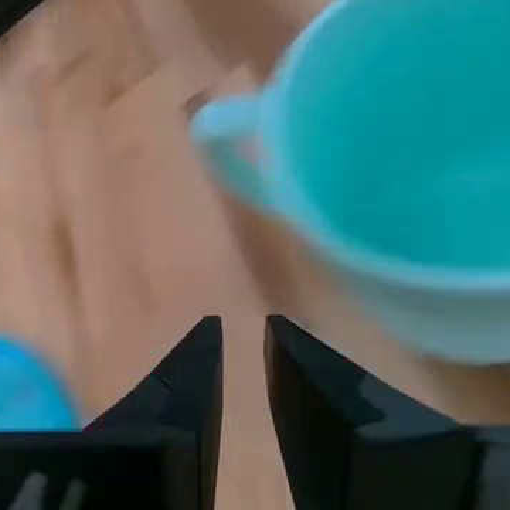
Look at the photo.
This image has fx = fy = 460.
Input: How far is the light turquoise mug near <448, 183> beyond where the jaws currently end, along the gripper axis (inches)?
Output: 2.9 in
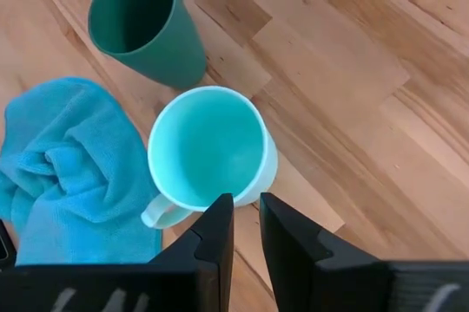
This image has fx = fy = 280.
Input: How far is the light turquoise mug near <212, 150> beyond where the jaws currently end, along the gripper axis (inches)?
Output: 6.5 in
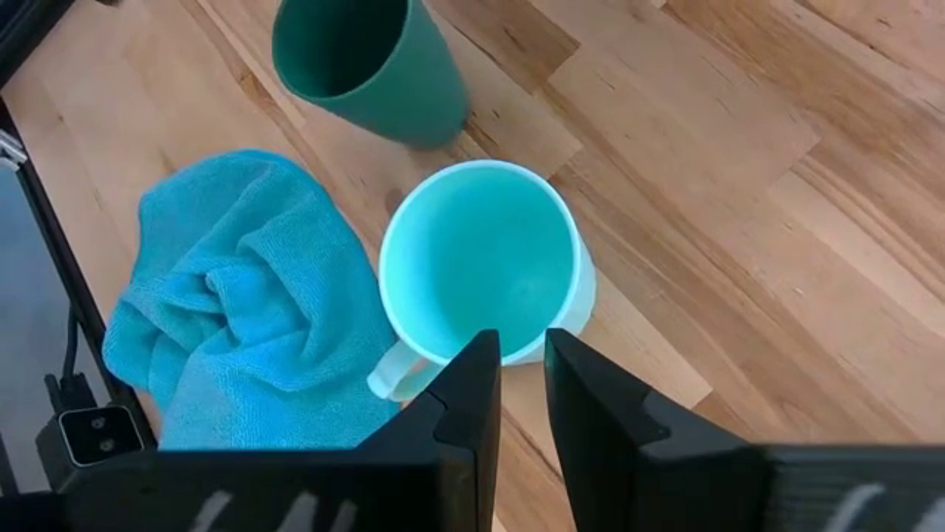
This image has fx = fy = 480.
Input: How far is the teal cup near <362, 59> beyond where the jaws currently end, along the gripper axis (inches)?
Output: 8.1 in
